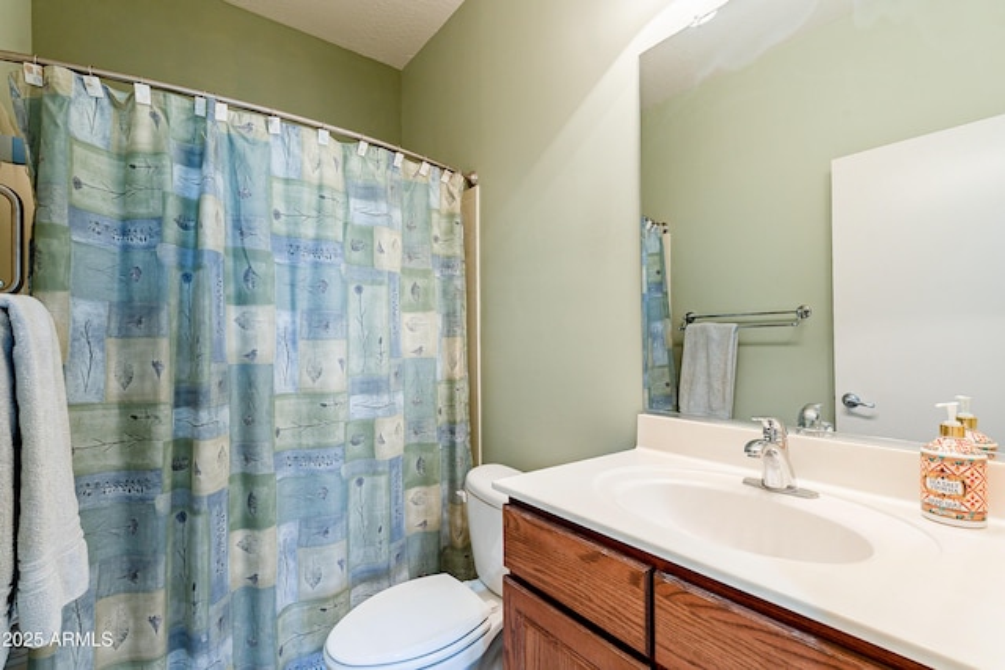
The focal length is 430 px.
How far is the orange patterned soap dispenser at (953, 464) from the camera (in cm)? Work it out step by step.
Edges: (956, 401), (955, 526)
Physical size ≈ 20.1 cm
Apparent size = √((956 - 955)² + (526 - 401)²) = 125 px
Distance from the camera = focal length × physical size / apparent size = 430 × 20.1 / 125 = 69.1 cm
